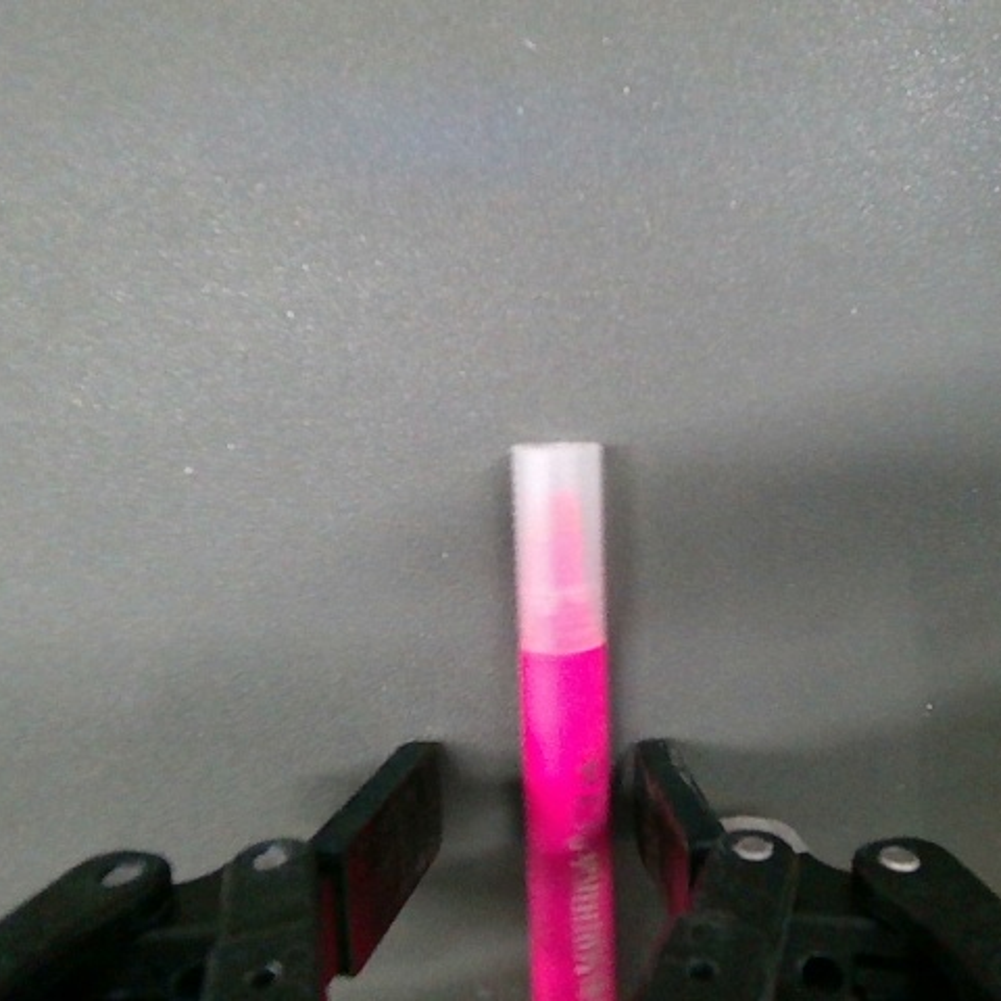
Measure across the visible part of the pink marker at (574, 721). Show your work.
Physical span ≈ 1.6 cm
Endpoints: (519, 723), (609, 720)
Span in pixels = √((609 - 519)² + (723 - 720)²) = 90 px
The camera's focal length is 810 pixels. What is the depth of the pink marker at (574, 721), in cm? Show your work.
Distance from the camera = focal length × physical span / span in pixels = 810 × 1.6 / 90 = 14.4 cm
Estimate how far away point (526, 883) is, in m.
0.156
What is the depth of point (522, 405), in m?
0.143
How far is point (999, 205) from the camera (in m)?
0.138
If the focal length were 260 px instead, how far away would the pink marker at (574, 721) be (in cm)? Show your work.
Distance from the camera = focal length × physical span / span in pixels = 260 × 1.6 / 90 = 4.6 cm
